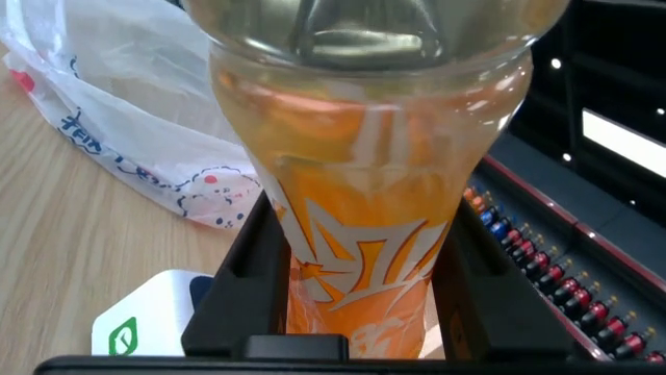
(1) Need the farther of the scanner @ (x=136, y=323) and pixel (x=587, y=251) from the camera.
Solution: pixel (x=587, y=251)
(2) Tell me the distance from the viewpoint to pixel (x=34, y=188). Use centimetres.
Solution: About 24.0 centimetres from the camera.
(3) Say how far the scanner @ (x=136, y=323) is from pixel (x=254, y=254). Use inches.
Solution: Looks like 4.8 inches.
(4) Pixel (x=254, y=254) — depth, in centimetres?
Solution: It's 8.7 centimetres away.
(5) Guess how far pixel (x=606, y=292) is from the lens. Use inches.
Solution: About 75.6 inches.
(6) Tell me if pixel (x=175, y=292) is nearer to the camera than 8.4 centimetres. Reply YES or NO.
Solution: NO
